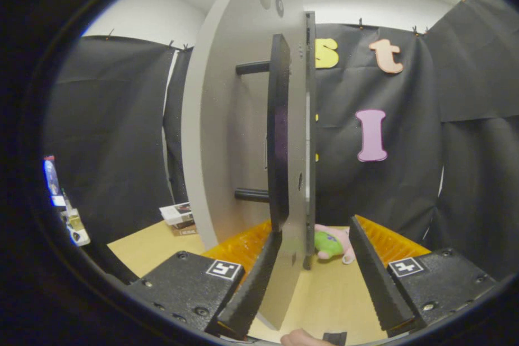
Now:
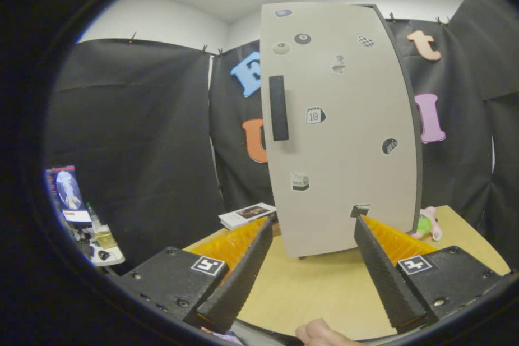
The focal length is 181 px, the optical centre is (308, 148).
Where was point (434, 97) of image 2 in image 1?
[382, 114]
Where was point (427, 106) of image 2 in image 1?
[371, 123]
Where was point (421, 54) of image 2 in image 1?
[379, 65]
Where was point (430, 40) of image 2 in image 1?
[395, 50]
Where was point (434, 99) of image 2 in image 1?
[380, 116]
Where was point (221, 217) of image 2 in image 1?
[161, 210]
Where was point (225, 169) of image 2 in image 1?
[173, 163]
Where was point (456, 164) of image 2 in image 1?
[396, 185]
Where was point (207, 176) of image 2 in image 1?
[157, 169]
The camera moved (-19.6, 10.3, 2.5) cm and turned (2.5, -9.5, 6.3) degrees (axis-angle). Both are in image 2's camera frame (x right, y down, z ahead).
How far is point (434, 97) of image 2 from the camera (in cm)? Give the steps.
Match in image 1: (382, 114)
Lens distortion: too large to triangulate
Depth ≈ 77.2 cm
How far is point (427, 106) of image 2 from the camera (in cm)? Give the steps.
Match in image 1: (371, 123)
Lens distortion: too large to triangulate
Depth ≈ 79.3 cm
